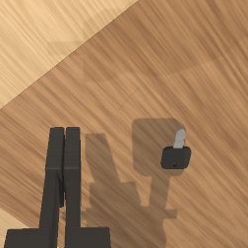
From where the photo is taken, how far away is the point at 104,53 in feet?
0.765

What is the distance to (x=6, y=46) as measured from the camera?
22.2 centimetres

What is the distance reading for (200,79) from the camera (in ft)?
0.838

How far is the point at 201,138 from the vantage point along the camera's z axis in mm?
291

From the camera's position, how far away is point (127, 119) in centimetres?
27.1

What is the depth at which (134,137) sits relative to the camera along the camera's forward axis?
28.3 cm

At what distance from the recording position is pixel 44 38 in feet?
0.728
